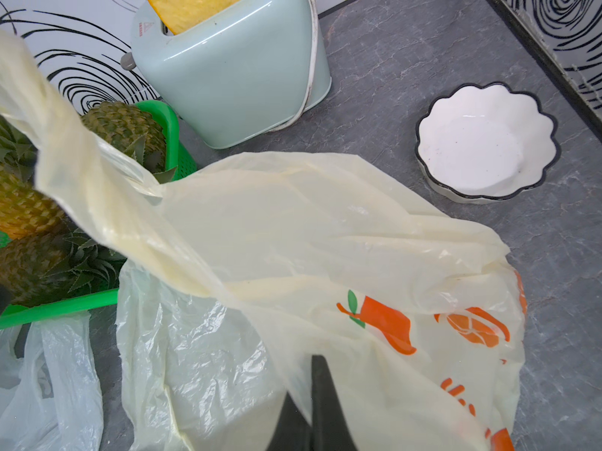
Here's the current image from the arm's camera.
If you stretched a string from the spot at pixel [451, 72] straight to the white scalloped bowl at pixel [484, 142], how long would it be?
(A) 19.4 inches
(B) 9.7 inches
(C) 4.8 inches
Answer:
(C)
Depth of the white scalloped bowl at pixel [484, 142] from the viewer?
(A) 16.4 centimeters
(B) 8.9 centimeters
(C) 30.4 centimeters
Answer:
(C)
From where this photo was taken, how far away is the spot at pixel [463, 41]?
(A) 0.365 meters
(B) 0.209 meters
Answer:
(A)
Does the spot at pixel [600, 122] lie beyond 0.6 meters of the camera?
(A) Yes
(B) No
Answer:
(B)
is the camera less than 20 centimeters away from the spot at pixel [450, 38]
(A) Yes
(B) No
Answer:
(B)
